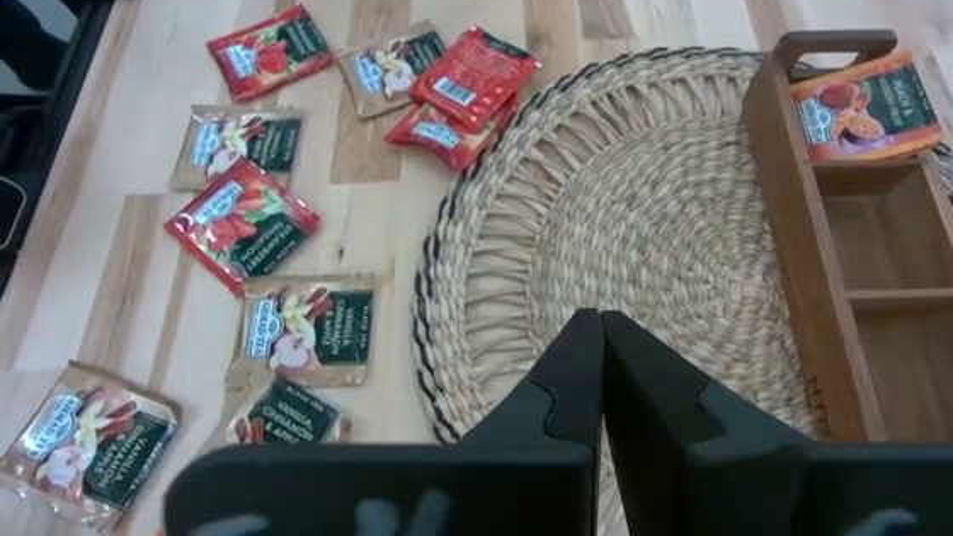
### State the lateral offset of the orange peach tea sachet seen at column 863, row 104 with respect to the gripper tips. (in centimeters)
17.2 centimeters to the right

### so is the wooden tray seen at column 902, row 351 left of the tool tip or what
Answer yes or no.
no

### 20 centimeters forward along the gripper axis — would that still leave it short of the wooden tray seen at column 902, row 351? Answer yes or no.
no

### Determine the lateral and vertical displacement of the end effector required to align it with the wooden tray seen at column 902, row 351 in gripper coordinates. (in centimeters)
18.3 centimeters to the right, 10.9 centimeters down

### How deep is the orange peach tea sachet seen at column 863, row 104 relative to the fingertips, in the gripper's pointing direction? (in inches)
9.0 inches

